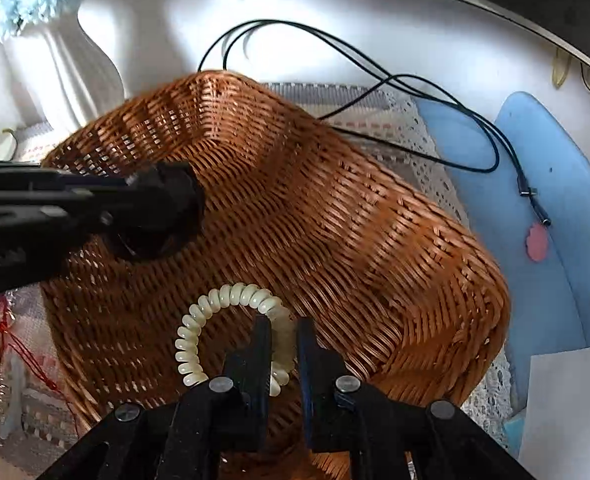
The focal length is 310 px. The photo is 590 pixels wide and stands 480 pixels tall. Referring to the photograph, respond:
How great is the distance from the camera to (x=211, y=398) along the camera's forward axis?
0.228 feet

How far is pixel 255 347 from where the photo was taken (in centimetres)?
9.6

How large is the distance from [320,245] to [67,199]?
15.2cm

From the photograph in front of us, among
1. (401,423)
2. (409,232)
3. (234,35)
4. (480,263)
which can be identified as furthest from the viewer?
(234,35)

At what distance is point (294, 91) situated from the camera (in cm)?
32.3

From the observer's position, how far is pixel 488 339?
0.351 ft

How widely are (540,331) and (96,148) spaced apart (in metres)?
0.379

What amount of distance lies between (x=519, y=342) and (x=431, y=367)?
4.47 inches

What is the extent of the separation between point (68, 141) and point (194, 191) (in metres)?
0.143

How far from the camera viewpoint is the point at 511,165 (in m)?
0.282

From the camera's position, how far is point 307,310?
0.564 feet

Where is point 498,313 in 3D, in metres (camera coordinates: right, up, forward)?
(0.091, -0.032, 0.112)

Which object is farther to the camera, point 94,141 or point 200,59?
point 200,59

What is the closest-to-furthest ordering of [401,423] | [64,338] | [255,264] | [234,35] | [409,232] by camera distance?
1. [401,423]
2. [64,338]
3. [409,232]
4. [255,264]
5. [234,35]

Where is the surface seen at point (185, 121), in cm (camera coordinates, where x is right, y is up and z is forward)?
(-9.5, 10.4, 24.2)

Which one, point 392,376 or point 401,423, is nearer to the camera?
point 401,423

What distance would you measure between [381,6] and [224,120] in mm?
218

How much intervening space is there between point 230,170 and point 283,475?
8.18 inches

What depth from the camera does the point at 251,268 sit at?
18.6cm

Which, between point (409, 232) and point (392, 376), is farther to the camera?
point (409, 232)

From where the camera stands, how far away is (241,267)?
186mm

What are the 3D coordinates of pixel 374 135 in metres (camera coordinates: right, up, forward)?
(0.078, 0.102, 0.281)

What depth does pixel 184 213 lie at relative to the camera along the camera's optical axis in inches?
5.72
